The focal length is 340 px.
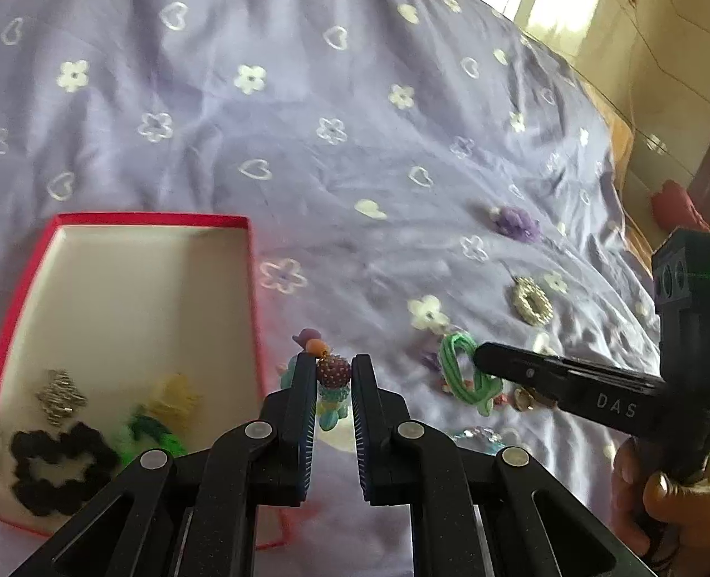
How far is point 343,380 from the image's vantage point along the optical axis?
0.411 feet

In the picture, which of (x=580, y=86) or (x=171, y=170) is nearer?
(x=171, y=170)

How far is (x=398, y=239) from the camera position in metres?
0.385

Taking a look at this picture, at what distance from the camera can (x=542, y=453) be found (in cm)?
23.7

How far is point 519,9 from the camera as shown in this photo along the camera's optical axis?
64.94 inches

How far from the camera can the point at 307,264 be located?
0.335 meters

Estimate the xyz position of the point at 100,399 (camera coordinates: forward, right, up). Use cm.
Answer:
(18.6, -17.9, -8.2)

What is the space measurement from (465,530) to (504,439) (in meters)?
0.242

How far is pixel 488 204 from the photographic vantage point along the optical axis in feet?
1.726

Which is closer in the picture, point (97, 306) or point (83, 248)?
point (97, 306)

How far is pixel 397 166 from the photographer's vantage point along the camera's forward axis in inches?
19.21

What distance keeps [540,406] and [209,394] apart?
0.296 meters

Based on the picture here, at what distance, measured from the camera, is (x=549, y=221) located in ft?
2.069

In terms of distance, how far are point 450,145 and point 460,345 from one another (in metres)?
0.455

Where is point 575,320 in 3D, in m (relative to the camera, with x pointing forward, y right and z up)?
(0.382, 0.290, -0.044)

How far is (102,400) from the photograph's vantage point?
18.7 cm

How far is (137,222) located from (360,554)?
1.116 feet

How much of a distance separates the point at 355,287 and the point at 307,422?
248mm

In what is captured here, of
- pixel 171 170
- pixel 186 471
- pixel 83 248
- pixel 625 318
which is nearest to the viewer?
pixel 186 471

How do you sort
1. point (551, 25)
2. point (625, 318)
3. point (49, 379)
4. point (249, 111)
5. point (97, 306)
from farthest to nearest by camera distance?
point (551, 25) > point (625, 318) > point (249, 111) > point (97, 306) > point (49, 379)

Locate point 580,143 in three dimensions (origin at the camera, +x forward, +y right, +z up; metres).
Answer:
(0.629, 0.538, 0.331)

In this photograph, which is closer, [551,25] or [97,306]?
[97,306]

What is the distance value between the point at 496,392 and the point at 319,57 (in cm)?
47.9
